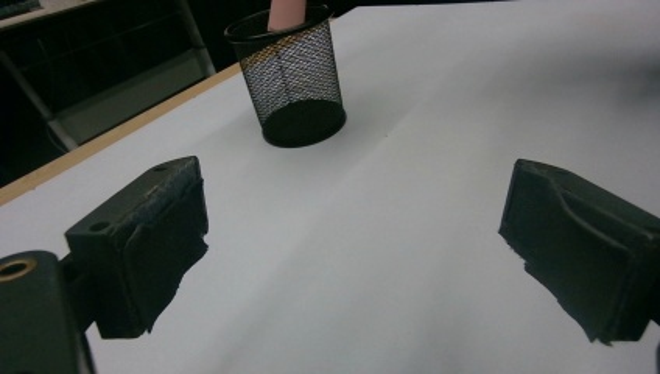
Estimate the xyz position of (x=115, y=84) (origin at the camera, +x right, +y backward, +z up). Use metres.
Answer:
(-1.018, -1.594, 0.486)

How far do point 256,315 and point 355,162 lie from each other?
0.459ft

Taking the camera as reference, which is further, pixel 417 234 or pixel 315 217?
pixel 315 217

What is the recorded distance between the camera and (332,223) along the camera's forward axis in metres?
0.22

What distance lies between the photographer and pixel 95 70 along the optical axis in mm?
1532

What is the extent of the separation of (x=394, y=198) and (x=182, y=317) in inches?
5.86

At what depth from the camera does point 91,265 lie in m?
0.07

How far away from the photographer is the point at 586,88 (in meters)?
0.30

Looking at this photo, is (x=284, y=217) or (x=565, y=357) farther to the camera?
(x=284, y=217)

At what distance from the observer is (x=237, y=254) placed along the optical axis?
217mm

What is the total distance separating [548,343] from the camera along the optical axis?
0.15 m

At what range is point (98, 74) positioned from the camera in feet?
5.05

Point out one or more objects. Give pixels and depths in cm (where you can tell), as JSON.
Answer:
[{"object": "pink stub", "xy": [287, 14]}, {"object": "cup", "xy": [296, 77], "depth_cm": 27.0}]

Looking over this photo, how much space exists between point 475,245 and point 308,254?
9.7 cm

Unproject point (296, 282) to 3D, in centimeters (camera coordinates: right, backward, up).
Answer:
(-1.9, -19.3, -5.5)

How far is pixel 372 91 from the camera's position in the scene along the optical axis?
0.36m

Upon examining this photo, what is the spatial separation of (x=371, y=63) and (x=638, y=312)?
40.8 cm

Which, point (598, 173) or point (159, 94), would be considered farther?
point (159, 94)
